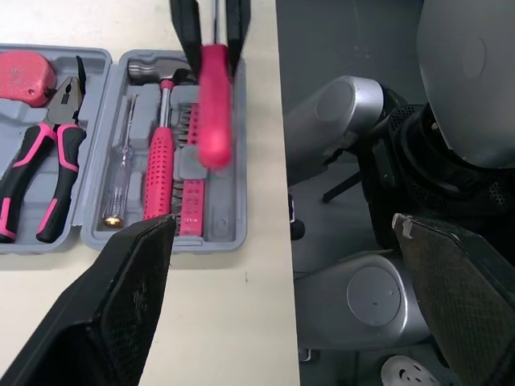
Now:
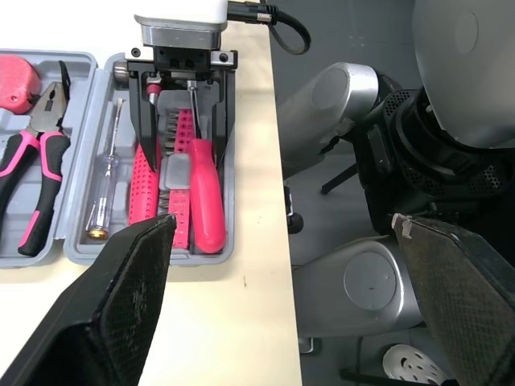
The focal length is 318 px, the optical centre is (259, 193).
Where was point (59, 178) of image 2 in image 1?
[76, 168]
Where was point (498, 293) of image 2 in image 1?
on the gripper
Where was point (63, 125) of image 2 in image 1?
[79, 117]
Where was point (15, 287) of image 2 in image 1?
[30, 274]
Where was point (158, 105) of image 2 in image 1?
[171, 100]
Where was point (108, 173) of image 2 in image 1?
[123, 163]
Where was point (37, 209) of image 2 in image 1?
[54, 197]
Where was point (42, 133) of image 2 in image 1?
[58, 125]
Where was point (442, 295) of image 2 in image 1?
on the gripper
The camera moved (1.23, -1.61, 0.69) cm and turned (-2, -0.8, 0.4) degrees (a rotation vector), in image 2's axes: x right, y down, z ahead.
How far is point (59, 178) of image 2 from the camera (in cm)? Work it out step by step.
Match in image 1: (76, 168)
Lens distortion: small
Corrected for the turn = (76, 168) rotated by (2, 0.8, -0.4) degrees = (81, 158)
Disparity in x = 81 − 59 = 22 px
Pixels from centre = 81 − 259 = -178 px
Depth = (focal length × move right − pixels from centre × move ahead) / disparity = (318 × 1.23 − (-178) × 0.69) / 22 = (391.14 − (-122.82)) / 22 = 513.96 / 22 = 23.4 cm
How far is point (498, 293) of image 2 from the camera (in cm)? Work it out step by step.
Match in image 1: it moves with the camera, so can't triangulate
Depth ≈ 6.0 cm
